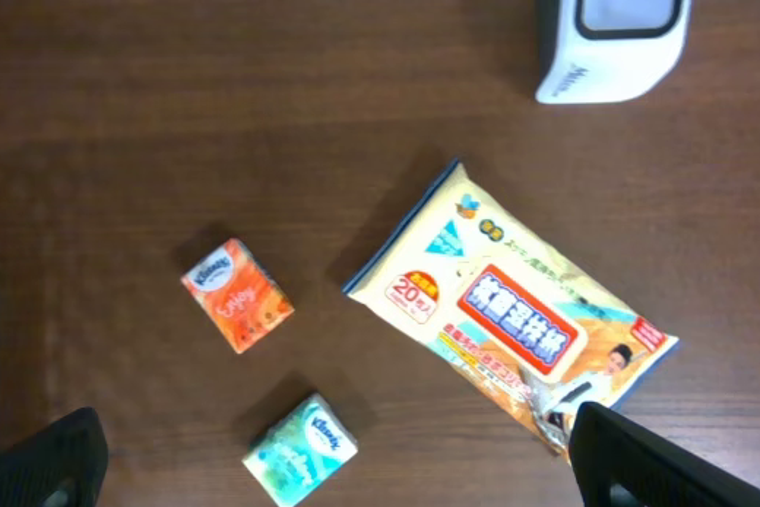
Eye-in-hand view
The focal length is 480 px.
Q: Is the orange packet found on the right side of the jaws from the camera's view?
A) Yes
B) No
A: B) No
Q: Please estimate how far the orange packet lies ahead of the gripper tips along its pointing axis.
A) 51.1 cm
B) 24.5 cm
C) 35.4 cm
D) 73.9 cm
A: B) 24.5 cm
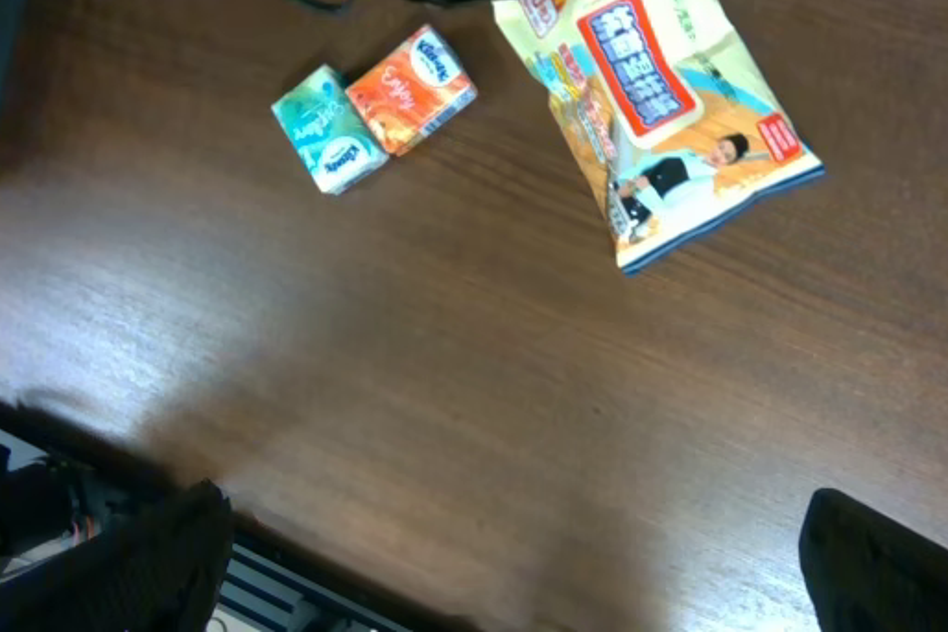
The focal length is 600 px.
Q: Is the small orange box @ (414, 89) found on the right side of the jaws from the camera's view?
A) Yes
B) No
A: B) No
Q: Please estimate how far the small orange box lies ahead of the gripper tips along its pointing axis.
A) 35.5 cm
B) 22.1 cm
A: A) 35.5 cm
